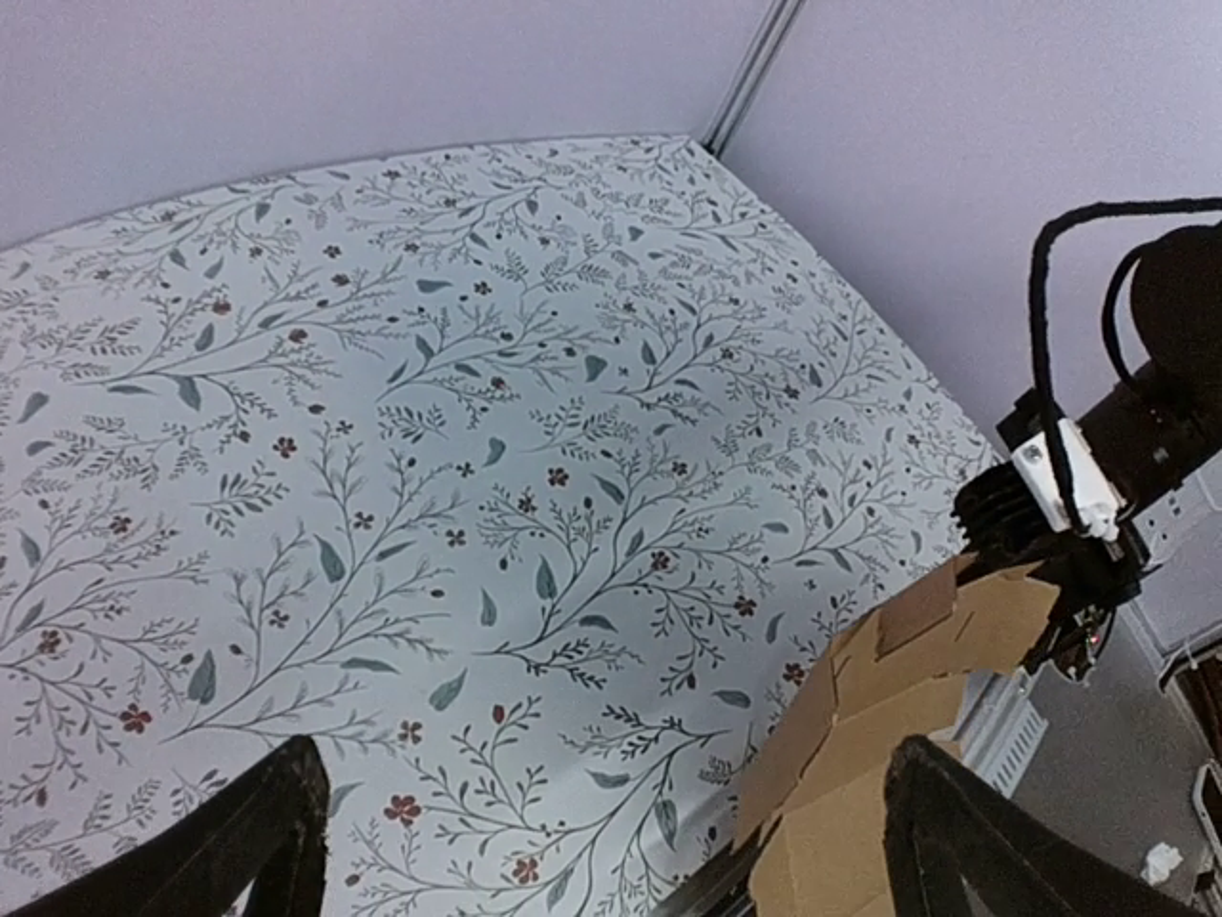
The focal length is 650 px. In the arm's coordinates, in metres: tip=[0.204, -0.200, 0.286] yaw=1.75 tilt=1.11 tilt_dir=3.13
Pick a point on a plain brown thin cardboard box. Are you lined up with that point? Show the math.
Plain brown thin cardboard box: at (888, 679)
Going straight down, the gripper lands at: (422, 832)
Error right in the picture ≈ 0.167 m
Error up in the picture ≈ 0.058 m
Picture right, in the arm's axes = (cos(yaw), sin(yaw)) = (cos(1.75), sin(1.75)) = (-0.178, 0.984)
Picture up, in the arm's axes = (-sin(yaw), cos(yaw)) = (-0.984, -0.178)
Move = error right × picture right + error up × picture up = 0.167 × (-0.178, 0.984) + 0.058 × (-0.984, -0.178) = (-0.087, 0.154) m
Goal = tip + move = (0.204, -0.200) + (-0.087, 0.154) = (0.117, -0.046) m
Distance to move = √((-0.087)² + 0.154²) = 0.177 m
Lined up (within 0.02 m)? 0.177 ≥ 0.02, so no
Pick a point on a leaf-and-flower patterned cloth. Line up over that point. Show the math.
Leaf-and-flower patterned cloth: at (489, 469)
Going straight down, the gripper lands at: (422, 832)
Error right in the picture ≈ 0.017 m
Error up in the picture ≈ 0.250 m
Picture right, in the arm's axes = (cos(yaw), sin(yaw)) = (cos(1.75), sin(1.75)) = (-0.178, 0.984)
Picture up, in the arm's axes = (-sin(yaw), cos(yaw)) = (-0.984, -0.178)
Move = error right × picture right + error up × picture up = 0.017 × (-0.178, 0.984) + 0.250 × (-0.984, -0.178) = (-0.249, -0.028) m
Goal = tip + move = (0.204, -0.200) + (-0.249, -0.028) = (-0.045, -0.228) m
Distance to move = √((-0.249)² + (-0.028)²) = 0.251 m
Lined up before the move (within 0.02 m)? 0.251 ≥ 0.02, so no
